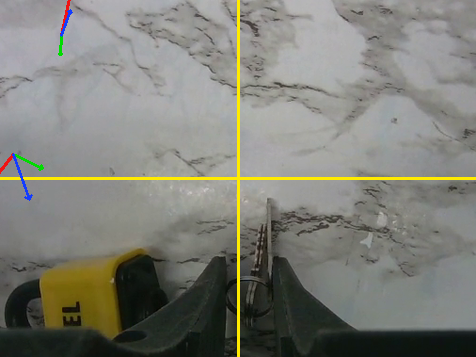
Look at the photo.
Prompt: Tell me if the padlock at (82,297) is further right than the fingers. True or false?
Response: false

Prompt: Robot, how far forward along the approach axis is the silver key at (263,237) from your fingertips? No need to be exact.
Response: 1 cm

